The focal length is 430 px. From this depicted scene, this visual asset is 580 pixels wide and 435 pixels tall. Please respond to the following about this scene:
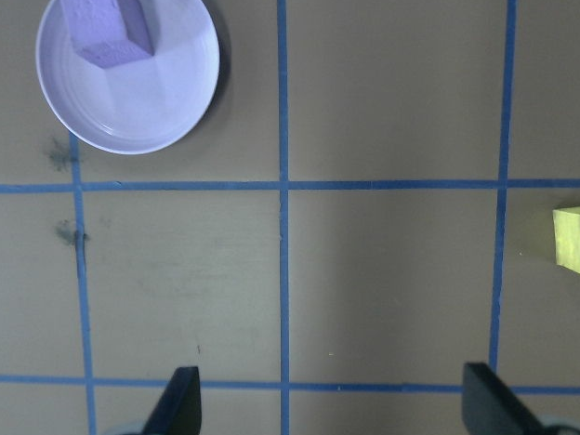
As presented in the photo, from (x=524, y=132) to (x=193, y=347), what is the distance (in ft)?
1.462

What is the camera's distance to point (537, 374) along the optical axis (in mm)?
487

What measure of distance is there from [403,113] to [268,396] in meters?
0.363

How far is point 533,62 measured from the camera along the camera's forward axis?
1.474 ft

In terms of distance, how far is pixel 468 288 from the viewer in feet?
1.581

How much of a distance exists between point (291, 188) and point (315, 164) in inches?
1.51

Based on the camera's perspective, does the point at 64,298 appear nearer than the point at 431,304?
No

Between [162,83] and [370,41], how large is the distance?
0.760 feet

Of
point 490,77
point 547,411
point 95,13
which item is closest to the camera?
point 95,13

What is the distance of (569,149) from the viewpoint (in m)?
0.457

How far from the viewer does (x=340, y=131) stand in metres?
0.473

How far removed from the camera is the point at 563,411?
1.606ft

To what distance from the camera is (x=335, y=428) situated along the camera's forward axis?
0.513m

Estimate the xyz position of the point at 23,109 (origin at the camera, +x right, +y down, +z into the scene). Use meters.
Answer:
(-0.306, -0.124, 0.496)

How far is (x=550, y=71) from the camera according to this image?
44.9cm

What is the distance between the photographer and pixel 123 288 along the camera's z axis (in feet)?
1.680

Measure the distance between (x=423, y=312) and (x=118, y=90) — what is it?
42.5cm

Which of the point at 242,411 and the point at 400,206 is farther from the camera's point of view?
the point at 242,411

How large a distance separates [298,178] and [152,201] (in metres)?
0.170

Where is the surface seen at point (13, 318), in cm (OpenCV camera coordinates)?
(-33.7, 12.3, 52.7)

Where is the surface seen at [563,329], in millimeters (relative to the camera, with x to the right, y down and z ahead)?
(309, 127, 479)

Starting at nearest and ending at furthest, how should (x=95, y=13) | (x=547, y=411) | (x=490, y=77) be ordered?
(x=95, y=13) < (x=490, y=77) < (x=547, y=411)
